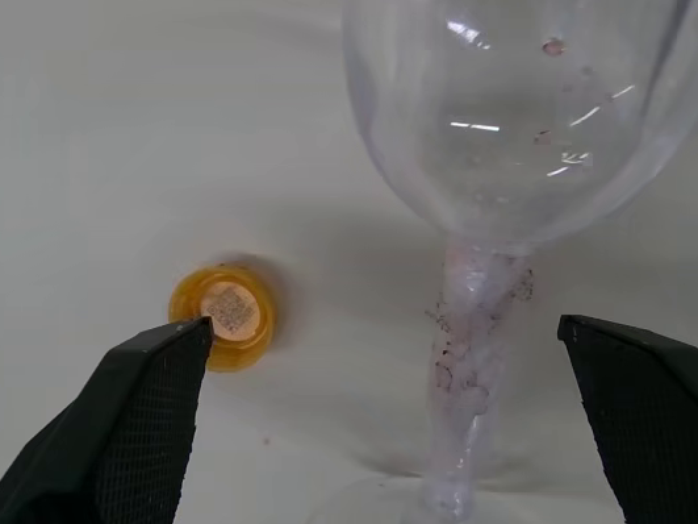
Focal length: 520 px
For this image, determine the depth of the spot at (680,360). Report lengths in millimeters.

75 mm

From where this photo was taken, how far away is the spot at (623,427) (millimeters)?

83 mm

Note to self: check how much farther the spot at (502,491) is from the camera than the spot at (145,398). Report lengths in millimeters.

78 mm

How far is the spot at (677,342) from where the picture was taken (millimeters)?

80 mm

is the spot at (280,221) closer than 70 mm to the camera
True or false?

False

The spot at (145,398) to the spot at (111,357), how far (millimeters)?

10 mm

